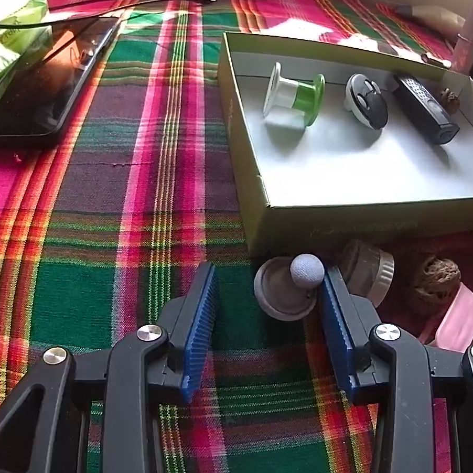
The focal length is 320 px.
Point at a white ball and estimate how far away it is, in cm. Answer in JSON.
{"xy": [306, 268], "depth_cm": 10.8}
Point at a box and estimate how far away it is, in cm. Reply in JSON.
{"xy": [320, 185], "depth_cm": 17.2}
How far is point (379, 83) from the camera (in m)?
0.251
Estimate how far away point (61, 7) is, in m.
0.282
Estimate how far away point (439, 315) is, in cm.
12.2
